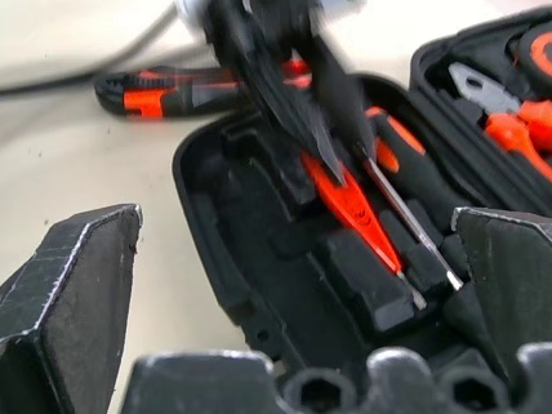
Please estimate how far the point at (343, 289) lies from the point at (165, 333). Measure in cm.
A straight line from the point at (343, 289) to the point at (165, 333) would be 8 cm long.
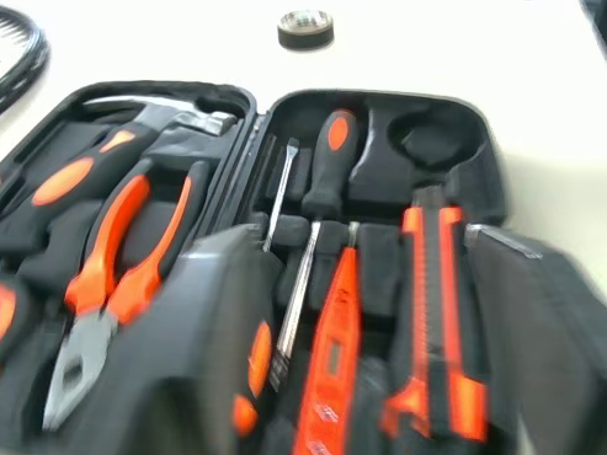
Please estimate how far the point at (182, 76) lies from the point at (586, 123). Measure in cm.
A straight line from the point at (182, 76) to the point at (586, 123) would be 31 cm long.
